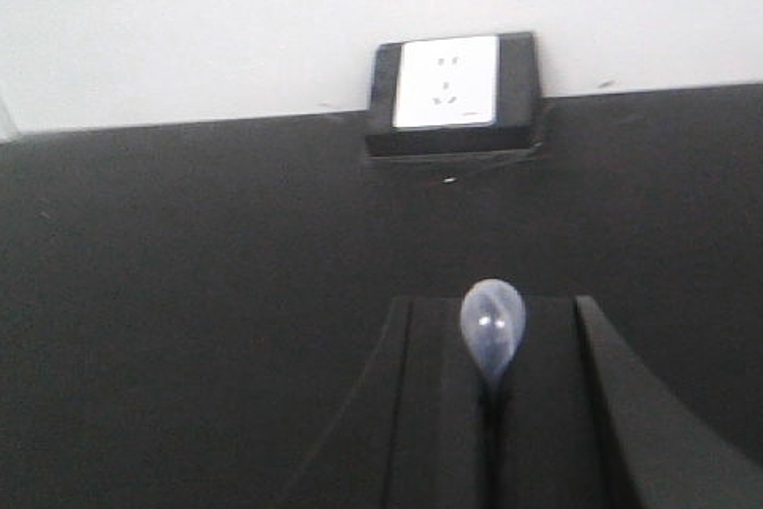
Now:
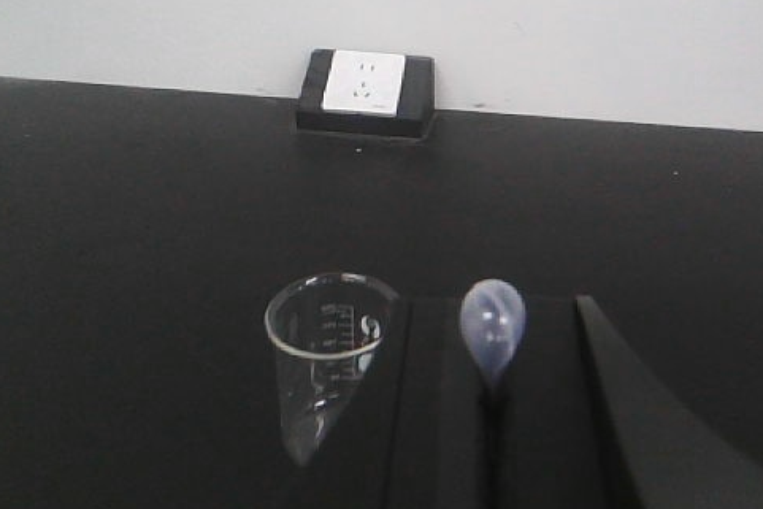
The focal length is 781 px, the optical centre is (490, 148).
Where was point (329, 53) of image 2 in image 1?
[397, 48]
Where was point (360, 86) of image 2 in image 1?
[442, 89]
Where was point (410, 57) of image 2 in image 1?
[503, 37]
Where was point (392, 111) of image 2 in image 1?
[487, 118]
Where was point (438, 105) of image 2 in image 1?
[550, 93]
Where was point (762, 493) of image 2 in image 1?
on the gripper
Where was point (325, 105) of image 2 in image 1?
[399, 122]
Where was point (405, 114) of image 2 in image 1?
[504, 120]
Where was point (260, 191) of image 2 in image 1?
[322, 266]
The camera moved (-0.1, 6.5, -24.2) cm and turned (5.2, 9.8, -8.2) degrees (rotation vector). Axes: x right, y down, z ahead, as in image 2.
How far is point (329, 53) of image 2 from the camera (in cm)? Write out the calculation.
Same point in image 1: (397, 48)
Lens distortion: small
Corrected for the turn = (397, 48) rotated by (-5.2, -9.8, 8.2) degrees = (270, 95)
Shift in x = 270 - 329 = -59 px
Pixels from centre = 270 - 490 = -220 px
Depth = (focal length · move right - pixels from centre · move ahead) / shift = (781 · (-0.1) - (-220) · (-24.2)) / (-59) = (-78.1 - 5324) / (-59) = -5402.1 / (-59) = 91.6 cm
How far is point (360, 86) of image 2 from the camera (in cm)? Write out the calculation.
Same point in image 1: (442, 89)
Lens distortion: small
Corrected for the turn = (442, 89) rotated by (-5.2, -9.8, 8.2) degrees = (310, 143)
Shift in y = 143 - 86 = 57 px
Pixels from centre = 143 - 148 = -5 px
Depth = (focal length · move down - pixels from centre · move ahead) / shift = (781 · 6.5 - (-5) · (-24.2)) / 57 = (5076.5 - 121) / 57 = 4955.5 / 57 = 86.9 cm
